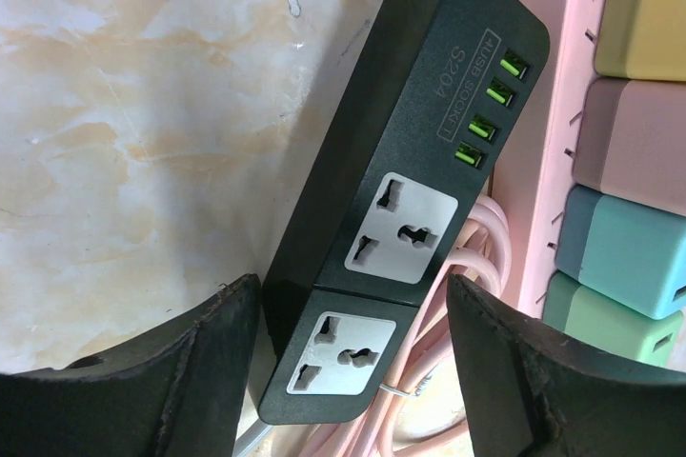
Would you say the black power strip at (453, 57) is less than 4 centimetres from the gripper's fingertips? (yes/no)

no

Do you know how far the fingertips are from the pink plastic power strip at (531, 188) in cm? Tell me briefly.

It measures 8.2 centimetres.

